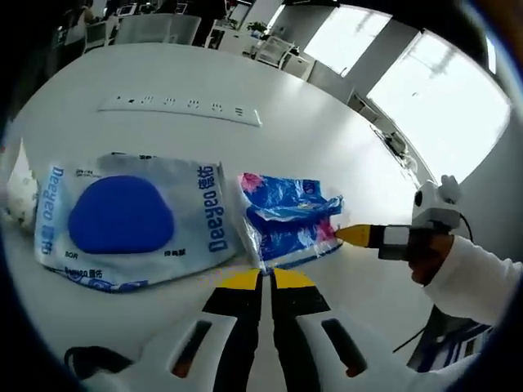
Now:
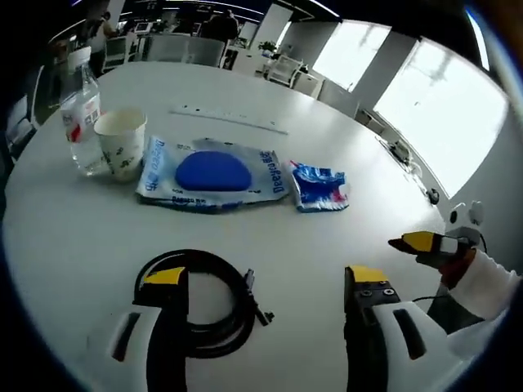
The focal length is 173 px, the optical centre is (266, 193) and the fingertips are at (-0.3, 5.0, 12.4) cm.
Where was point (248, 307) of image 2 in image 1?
out of view
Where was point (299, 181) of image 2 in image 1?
[258, 223]
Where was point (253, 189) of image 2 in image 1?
[174, 247]
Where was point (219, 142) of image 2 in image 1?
[132, 157]
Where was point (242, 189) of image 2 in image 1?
[155, 249]
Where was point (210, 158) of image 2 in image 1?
[115, 190]
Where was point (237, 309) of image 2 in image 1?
out of view
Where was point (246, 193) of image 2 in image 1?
[159, 260]
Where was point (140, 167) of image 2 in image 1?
[35, 218]
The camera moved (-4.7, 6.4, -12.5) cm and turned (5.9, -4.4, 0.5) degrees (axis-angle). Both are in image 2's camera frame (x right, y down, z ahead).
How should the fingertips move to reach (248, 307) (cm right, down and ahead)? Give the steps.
In image 1: out of view, so can't triangulate
Estimated depth: about 13.7 cm
Right of the camera: about -1.7 cm
Down from the camera: about 10.8 cm
Offset = (right, down, depth) - fingertips = (-1.7, 10.8, 13.7) - (-0.3, 5.0, 12.4) = (-1.4, 5.8, 1.3) cm
Between the fingers? no
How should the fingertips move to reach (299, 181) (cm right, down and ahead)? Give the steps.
In image 1: (258, 223)
Lens distortion: small
Without the rotation = (258, 223) rotated by (-5.9, 4.4, -0.5) degrees = (272, 242)
Parallax in y = 242 - 181 = 61 px
Pixels from centre = 242 - 193 = 49 px
Depth = (focal length * move down - pixels from centre * move ahead) / parallax = (173 * 6.4 - 49 * (-12.5)) / 61 = (1107.2 - (-612.5)) / 61 = 1719.7 / 61 = 28.2 cm
Right of the camera = (x - centre x) * depth / focal length = (299 - 266) * 28.2 / 173 = 5.4 cm
Down from the camera = (y - centre y) * depth / focal length = (181 - 193) * 28.2 / 173 = -2.0 cm
Offset = (right, down, depth) - fingertips = (5.4, -2.0, 28.2) - (-0.3, 5.0, 12.4) = (5.7, -7.0, 15.8) cm
Between the fingers? no
